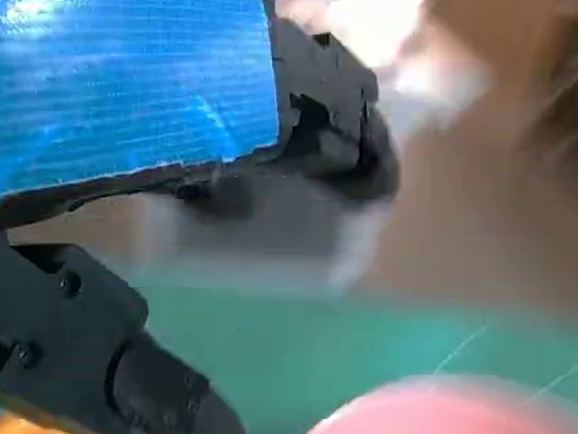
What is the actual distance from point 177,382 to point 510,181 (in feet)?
9.599

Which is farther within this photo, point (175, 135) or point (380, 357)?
point (380, 357)

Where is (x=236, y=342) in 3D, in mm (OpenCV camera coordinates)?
(-44, 105, 445)

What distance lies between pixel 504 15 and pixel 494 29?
0.295 feet

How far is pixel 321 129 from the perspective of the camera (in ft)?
0.383

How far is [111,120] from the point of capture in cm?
6.5

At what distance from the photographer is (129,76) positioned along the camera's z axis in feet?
0.217

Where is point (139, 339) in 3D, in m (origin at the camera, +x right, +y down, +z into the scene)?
(-0.026, 0.021, 0.092)

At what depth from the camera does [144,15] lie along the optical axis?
6.7cm

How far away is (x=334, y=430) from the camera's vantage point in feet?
0.857

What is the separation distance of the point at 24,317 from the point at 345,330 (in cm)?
42.4

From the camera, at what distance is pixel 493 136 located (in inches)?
128.53

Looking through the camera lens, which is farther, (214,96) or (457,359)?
(457,359)

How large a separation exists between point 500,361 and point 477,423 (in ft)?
0.670

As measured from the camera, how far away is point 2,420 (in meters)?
0.342

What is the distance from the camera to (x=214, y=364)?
41.8cm

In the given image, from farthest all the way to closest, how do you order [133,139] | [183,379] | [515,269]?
[515,269]
[183,379]
[133,139]

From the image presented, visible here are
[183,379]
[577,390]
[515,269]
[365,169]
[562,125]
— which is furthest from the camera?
[562,125]

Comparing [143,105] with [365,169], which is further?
[365,169]

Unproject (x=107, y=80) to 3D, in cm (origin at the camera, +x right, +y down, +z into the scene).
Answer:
(-2.1, -1.6, 6.4)

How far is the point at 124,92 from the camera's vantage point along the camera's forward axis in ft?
0.215

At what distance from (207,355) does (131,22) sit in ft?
1.270
